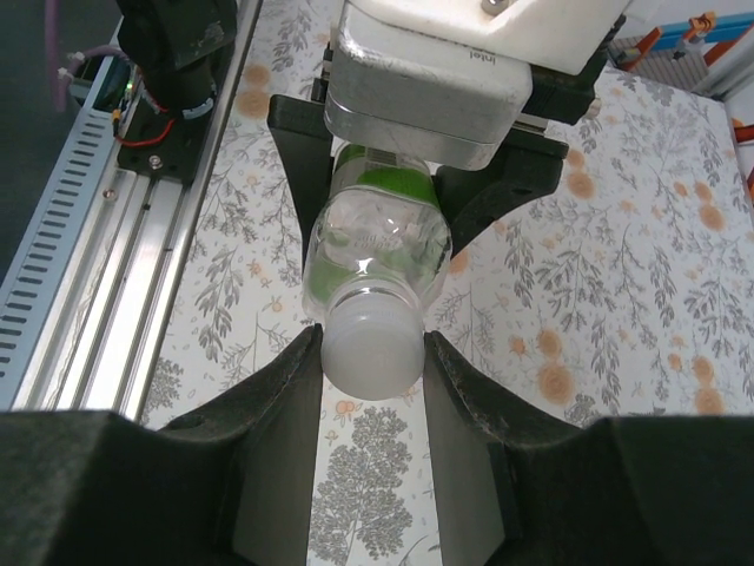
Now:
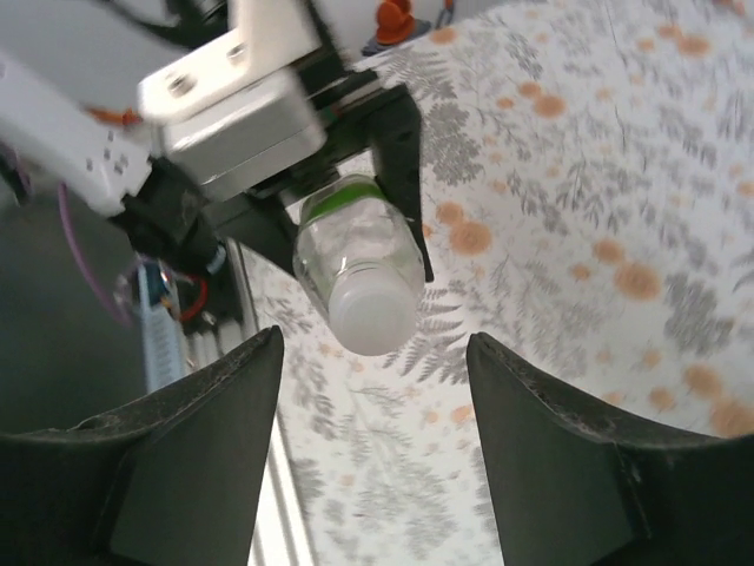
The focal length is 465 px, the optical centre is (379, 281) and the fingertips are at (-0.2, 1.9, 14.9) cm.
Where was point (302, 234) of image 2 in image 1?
[344, 191]
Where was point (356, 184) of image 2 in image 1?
[421, 176]
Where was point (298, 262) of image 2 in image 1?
[325, 218]
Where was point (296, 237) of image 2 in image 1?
[333, 185]
